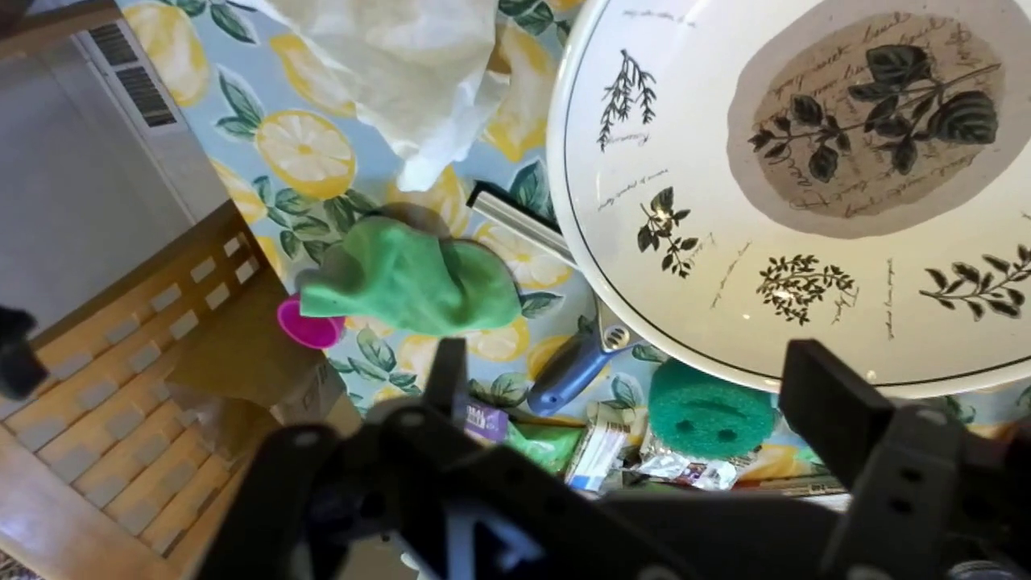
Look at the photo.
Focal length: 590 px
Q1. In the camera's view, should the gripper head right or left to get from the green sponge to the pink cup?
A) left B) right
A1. A

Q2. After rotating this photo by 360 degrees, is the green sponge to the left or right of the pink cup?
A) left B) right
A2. B

